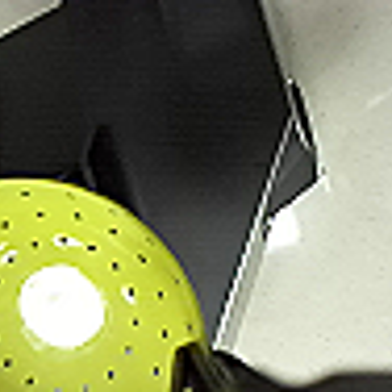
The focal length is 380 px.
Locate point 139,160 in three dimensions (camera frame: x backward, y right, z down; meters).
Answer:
(-0.435, -0.066, -0.041)

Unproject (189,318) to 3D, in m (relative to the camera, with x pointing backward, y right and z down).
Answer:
(-0.147, -0.003, 0.048)

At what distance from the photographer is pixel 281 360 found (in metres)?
0.75

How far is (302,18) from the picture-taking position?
0.67 meters

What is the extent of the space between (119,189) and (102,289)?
29.4 centimetres

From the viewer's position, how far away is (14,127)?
523mm

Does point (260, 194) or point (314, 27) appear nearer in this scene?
point (260, 194)

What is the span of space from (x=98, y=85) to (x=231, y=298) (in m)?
0.29

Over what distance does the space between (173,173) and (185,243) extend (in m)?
0.08

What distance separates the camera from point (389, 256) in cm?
69.9

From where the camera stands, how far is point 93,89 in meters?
0.45

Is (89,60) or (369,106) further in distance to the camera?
(369,106)

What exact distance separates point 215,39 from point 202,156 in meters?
0.13

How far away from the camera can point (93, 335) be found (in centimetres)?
15.4

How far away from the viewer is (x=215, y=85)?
1.385ft

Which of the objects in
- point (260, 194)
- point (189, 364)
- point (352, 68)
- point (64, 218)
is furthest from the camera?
point (352, 68)

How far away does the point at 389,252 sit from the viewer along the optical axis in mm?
698

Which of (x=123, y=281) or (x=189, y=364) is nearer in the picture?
(x=189, y=364)

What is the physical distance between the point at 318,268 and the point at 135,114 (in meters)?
0.46

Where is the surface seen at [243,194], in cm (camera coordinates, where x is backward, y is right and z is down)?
(-41.0, 4.9, -0.2)

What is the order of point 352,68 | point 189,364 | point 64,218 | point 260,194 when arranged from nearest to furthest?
point 189,364 < point 64,218 < point 260,194 < point 352,68

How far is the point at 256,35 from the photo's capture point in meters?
0.41

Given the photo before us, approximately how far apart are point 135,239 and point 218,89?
0.31 m
